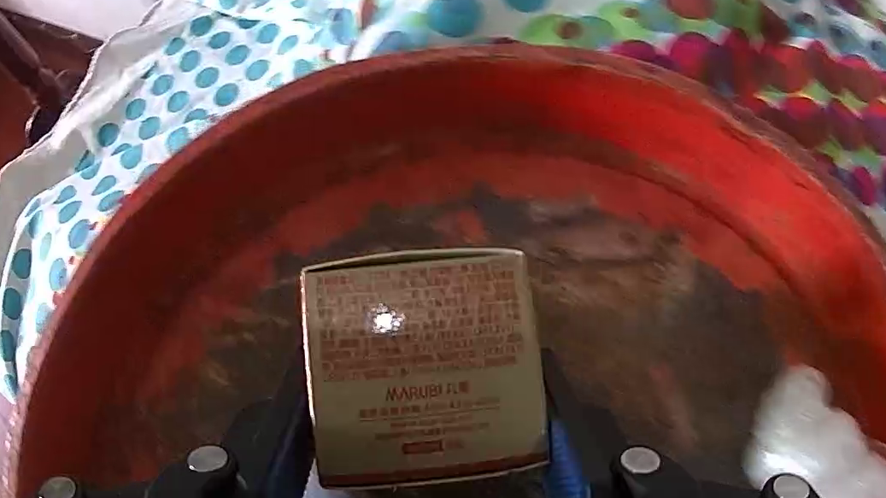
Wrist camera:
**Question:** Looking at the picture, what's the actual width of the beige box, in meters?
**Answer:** 0.043 metres

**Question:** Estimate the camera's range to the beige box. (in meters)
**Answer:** 0.094 metres

